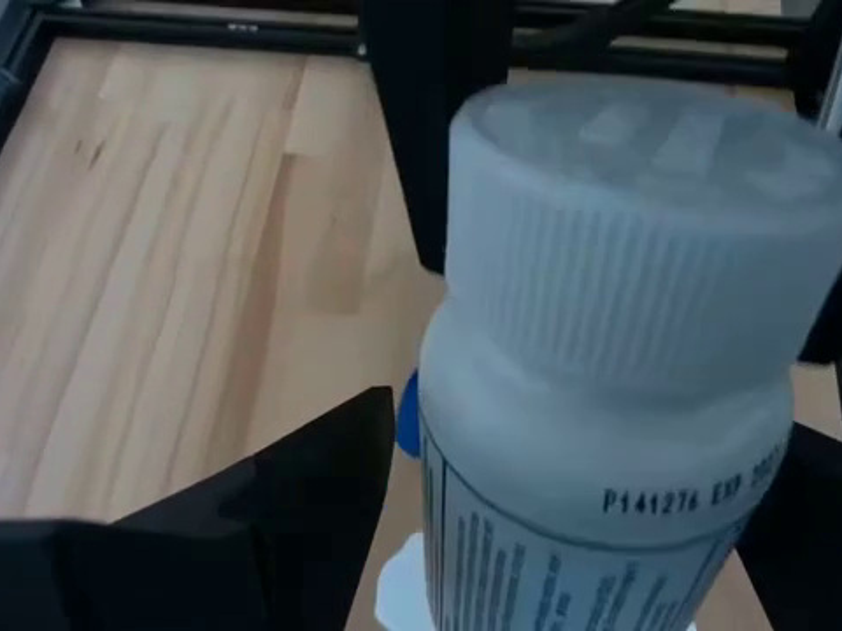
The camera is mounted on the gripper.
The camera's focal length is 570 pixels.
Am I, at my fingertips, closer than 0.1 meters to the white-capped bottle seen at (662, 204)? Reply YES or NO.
YES.

